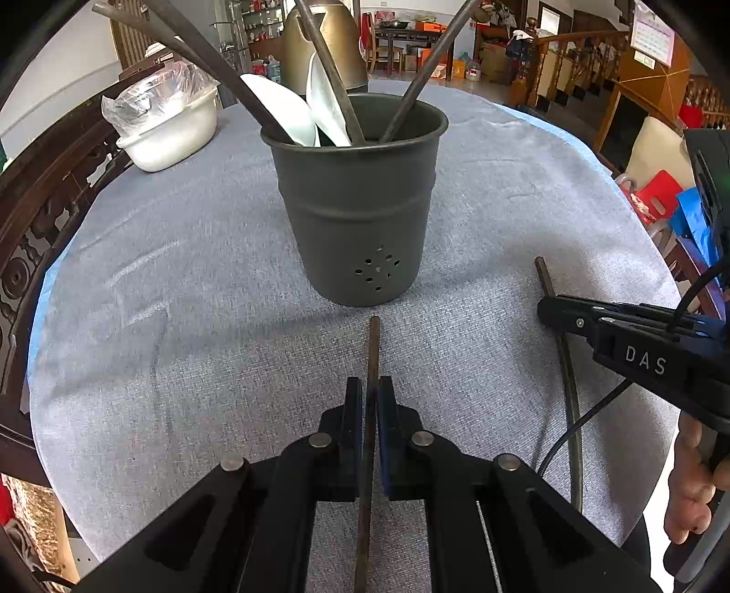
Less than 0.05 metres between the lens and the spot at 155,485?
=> No.
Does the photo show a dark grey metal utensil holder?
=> Yes.
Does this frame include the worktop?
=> Yes.
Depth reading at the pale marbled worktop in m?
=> Not in the image.
